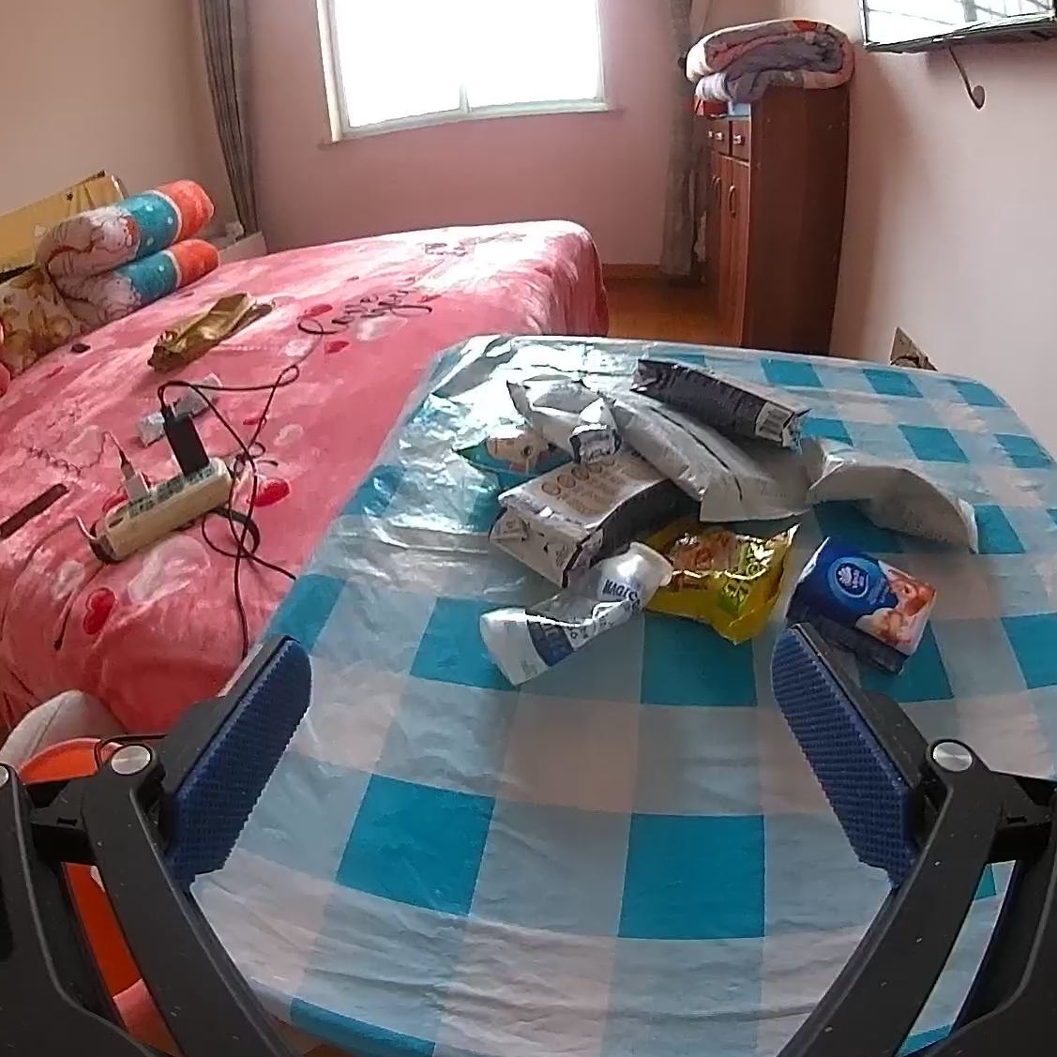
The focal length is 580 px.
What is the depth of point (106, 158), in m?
1.817
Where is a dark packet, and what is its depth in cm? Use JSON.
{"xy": [719, 402], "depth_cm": 39.2}
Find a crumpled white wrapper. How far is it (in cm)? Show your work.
Position in the image: (566, 623)
Edges: (490, 655), (671, 570)
Span in the image = √((671 - 490)² + (655 - 570)²) = 200 px
Real span ≈ 9.4 cm
Depth = focal length × real span / span in the image = 580 × 9.4 / 200 = 27.3 cm
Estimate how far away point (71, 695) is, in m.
0.384
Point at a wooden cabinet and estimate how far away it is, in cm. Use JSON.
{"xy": [783, 218], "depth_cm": 148.4}
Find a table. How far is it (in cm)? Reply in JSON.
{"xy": [641, 847], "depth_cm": 19.3}
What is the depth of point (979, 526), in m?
0.325
